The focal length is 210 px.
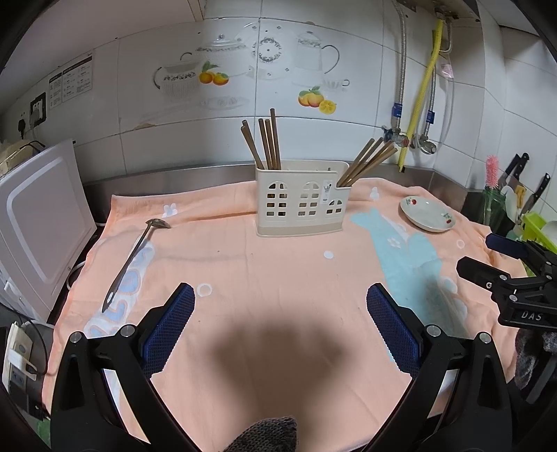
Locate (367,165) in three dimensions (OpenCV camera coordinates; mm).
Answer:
(167, -114, 376)

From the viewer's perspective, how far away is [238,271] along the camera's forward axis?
1.144ft

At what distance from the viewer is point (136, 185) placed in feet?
1.383

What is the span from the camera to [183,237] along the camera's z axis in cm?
40.5

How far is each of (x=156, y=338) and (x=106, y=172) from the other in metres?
0.546

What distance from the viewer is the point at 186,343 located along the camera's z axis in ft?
0.748

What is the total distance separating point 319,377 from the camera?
0.672ft

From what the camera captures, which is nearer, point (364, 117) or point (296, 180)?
point (296, 180)

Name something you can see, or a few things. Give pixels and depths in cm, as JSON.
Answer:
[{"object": "towel", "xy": [279, 264], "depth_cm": 36.9}, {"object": "caddy", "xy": [301, 200], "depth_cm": 40.3}, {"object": "ladle", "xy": [125, 267], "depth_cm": 30.4}]

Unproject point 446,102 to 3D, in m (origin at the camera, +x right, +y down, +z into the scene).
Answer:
(0.583, -0.431, 0.490)

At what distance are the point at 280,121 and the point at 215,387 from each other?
1.675 feet

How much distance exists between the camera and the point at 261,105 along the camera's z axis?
0.427 metres

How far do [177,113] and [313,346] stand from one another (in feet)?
1.657

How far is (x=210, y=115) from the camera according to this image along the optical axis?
41.2 centimetres

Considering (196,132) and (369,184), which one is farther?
(369,184)

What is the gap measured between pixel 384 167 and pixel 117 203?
731 millimetres

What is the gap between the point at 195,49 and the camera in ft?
1.029

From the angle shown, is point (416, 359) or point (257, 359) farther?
point (257, 359)
